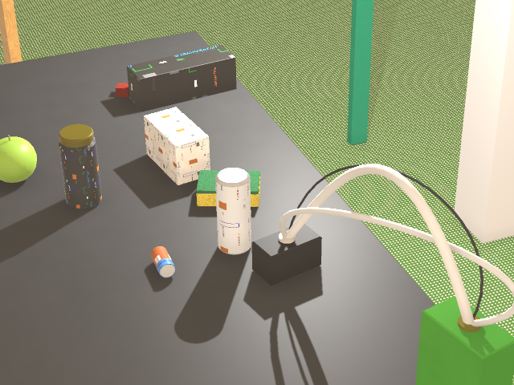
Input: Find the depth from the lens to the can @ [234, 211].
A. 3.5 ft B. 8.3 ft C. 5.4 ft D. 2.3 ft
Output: C
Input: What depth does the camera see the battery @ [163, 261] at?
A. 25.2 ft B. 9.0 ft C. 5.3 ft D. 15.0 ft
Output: C
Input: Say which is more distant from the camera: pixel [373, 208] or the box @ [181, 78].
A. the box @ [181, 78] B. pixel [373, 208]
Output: B
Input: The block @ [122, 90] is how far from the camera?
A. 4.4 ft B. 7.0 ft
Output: B
